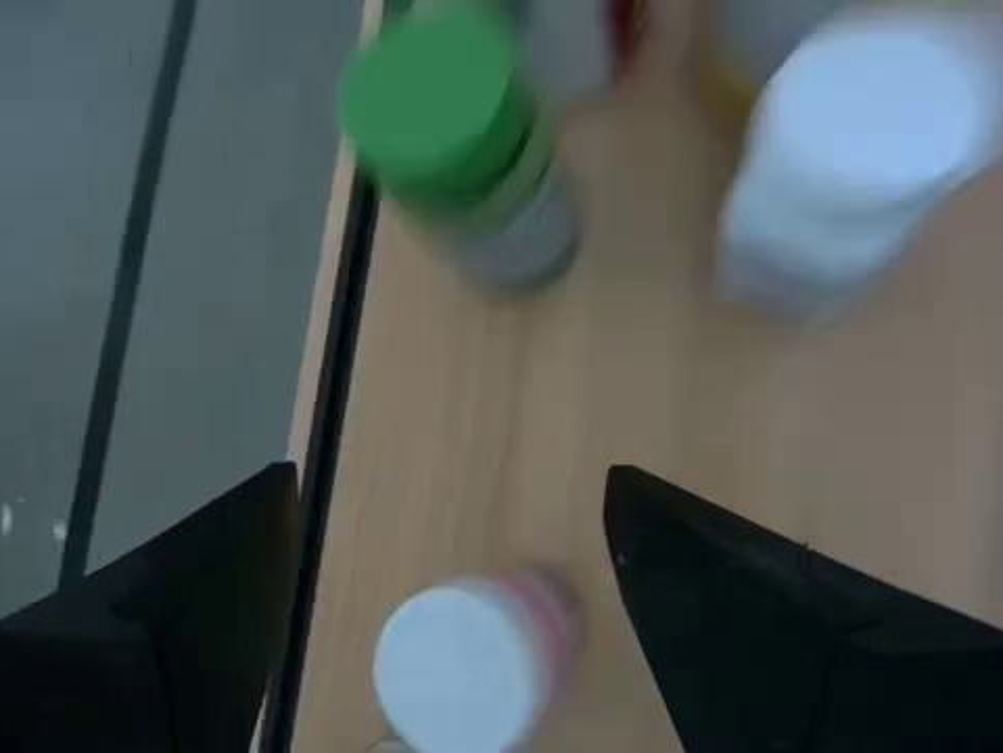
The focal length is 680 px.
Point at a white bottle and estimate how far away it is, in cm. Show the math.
Pixel: (872, 126)
Endpoints: (783, 65), (924, 216)
Span in pixels = √((924 − 783)² + (216 − 65)²) = 207 px
True span ≈ 4.0 cm
Distance = focal length × true span / span in pixels = 680 × 4.0 / 207 = 13.1 cm
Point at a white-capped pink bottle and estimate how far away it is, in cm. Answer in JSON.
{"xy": [458, 659], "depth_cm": 14.9}
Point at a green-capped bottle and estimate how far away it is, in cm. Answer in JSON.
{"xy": [450, 105], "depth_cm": 14.7}
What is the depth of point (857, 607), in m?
0.06
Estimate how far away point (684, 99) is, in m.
0.22
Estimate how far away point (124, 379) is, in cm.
147.3
